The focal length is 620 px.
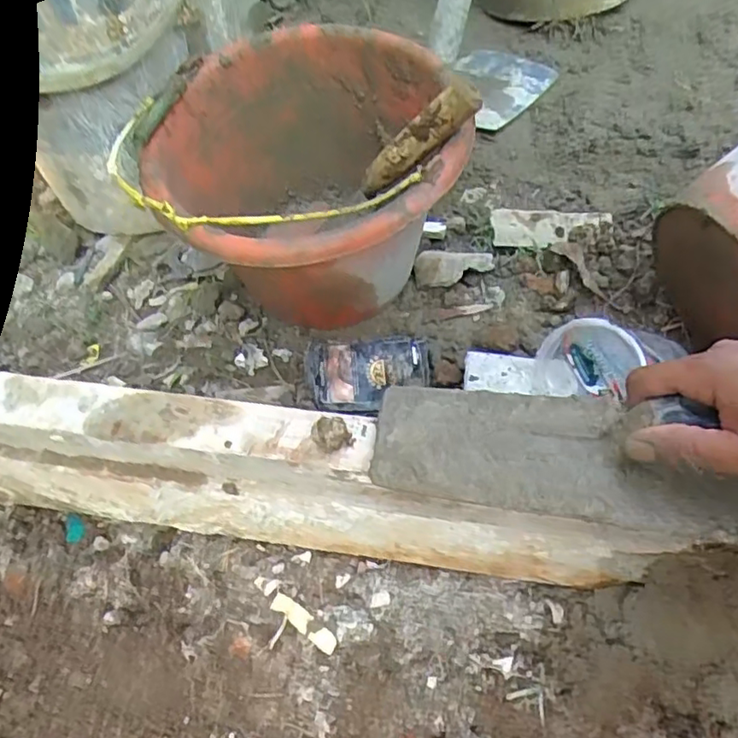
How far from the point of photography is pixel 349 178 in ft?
2.449

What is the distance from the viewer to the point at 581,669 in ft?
1.447

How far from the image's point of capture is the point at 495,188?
2.671 ft

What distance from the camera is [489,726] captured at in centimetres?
47.4

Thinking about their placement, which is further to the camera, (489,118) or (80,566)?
(489,118)

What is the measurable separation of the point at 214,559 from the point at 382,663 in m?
0.153

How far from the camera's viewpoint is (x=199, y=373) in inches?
25.29

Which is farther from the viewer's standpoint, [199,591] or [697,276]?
[697,276]

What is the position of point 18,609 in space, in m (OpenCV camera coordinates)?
(-0.290, 0.199, 0.513)

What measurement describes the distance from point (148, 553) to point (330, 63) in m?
0.523

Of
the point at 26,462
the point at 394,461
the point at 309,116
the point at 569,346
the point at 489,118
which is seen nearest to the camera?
the point at 394,461

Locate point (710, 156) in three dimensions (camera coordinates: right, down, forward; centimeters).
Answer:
(44.1, -27.4, 79.9)

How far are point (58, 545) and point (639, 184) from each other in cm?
73.8

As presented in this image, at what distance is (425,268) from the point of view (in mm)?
704

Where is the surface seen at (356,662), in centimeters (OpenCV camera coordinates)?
(-0.9, 22.2, 46.9)

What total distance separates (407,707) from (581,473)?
244mm

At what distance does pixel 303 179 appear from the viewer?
0.742 metres

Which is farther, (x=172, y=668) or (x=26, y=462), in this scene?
(x=172, y=668)

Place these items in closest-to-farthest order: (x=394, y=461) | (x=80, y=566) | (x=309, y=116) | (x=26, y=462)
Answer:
(x=394, y=461), (x=26, y=462), (x=80, y=566), (x=309, y=116)

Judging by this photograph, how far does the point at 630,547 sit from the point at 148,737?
40.2cm

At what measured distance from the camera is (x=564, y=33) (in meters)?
1.134

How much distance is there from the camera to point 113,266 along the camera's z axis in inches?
28.85

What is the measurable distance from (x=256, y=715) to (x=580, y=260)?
0.539m
